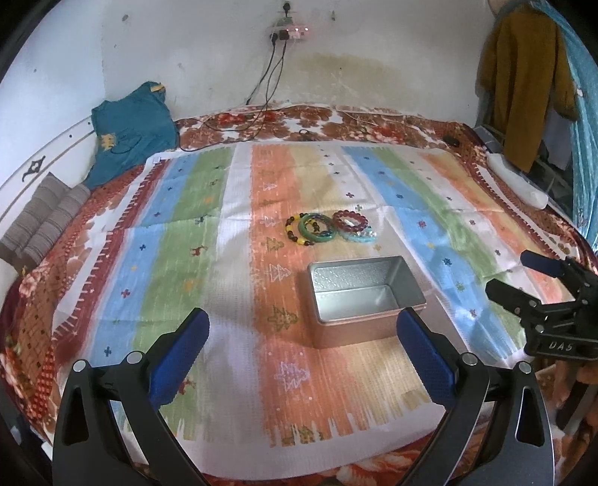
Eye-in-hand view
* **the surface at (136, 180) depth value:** 23.5 in
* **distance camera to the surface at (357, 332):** 10.1 in
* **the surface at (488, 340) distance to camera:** 10.3 in
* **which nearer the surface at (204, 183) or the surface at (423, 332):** the surface at (423, 332)
